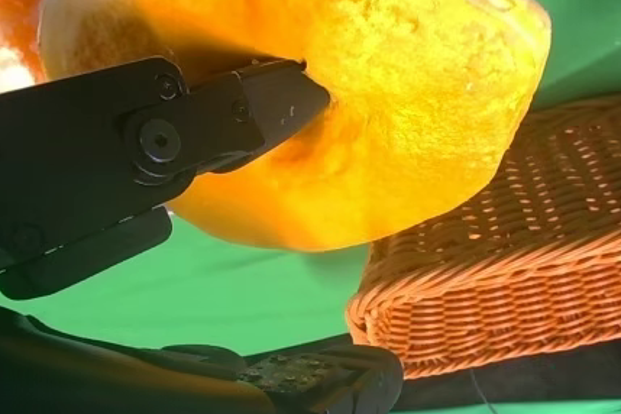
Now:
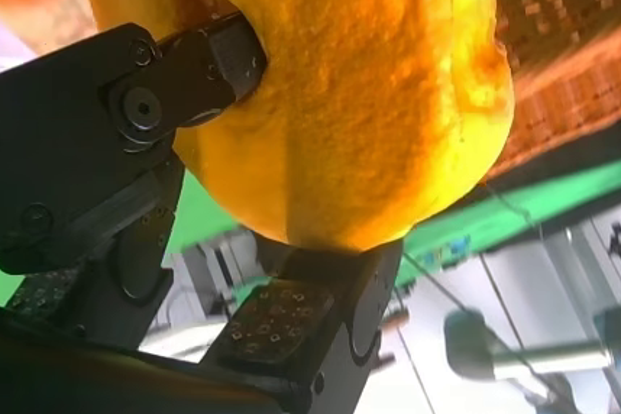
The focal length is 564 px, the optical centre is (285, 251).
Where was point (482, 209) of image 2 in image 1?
[470, 413]
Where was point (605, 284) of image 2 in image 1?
out of view
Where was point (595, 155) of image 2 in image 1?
[594, 387]
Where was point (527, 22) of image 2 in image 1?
[462, 229]
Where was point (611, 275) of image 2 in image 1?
out of view
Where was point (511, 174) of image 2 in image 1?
[506, 385]
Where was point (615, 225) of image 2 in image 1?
out of view
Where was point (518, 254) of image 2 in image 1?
out of view
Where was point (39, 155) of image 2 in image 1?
on the gripper
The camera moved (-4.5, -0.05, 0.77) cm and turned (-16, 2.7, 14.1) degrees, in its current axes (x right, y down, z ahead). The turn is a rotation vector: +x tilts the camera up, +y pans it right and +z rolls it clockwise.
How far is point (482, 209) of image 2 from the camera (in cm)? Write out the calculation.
Same point in image 1: (470, 413)
Lens distortion: small
Without the rotation = (470, 413) rotated by (16, -2.7, -14.1) degrees = (450, 208)
Disparity in x = 450 - 482 = -32 px
Pixels from centre = 450 - 285 = 165 px
Depth = (focal length × move right - pixels from centre × move ahead) / disparity = (564 × (-4.5) - 165 × 0.77) / (-32) = (-2538 - 127.05) / (-32) = -2665.05 / (-32) = 83.3 cm
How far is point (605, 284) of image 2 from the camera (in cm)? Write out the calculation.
Same point in image 1: out of view, so can't triangulate
Depth by eye ≈ 153.4 cm
